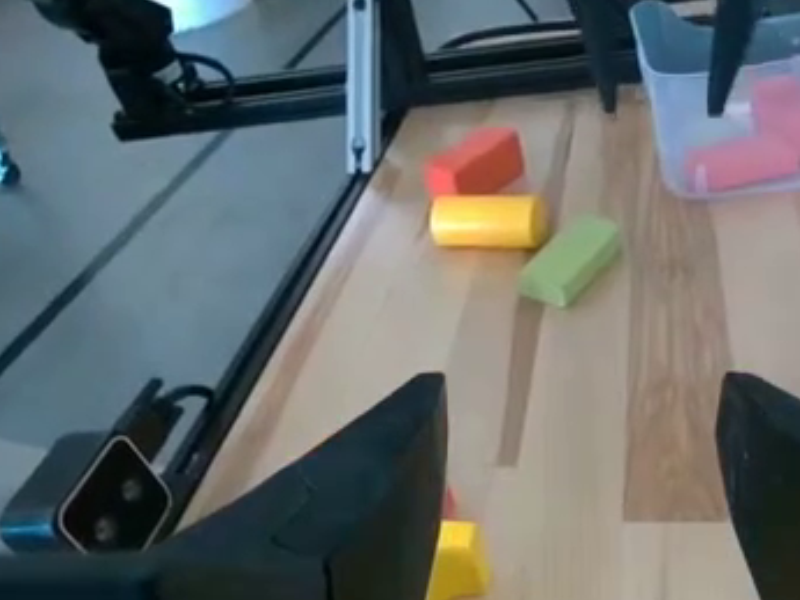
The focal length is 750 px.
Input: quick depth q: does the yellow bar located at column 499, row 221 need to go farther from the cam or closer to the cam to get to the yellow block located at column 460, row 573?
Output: closer
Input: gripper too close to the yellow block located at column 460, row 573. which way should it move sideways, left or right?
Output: right
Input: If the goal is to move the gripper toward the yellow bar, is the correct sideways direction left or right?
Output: left
